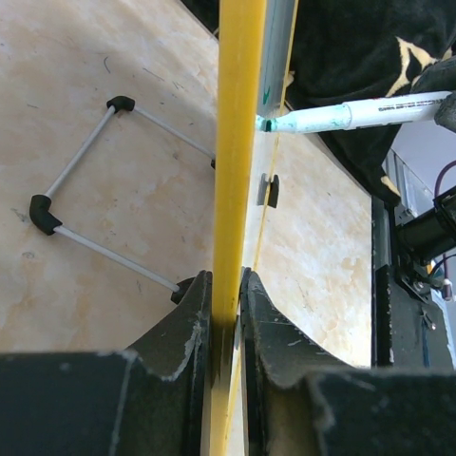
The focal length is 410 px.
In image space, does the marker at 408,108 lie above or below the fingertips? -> Above.
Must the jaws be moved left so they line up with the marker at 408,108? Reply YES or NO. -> NO.
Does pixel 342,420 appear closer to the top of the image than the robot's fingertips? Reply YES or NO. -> NO.
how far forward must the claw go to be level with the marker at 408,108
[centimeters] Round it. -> 5 centimeters.
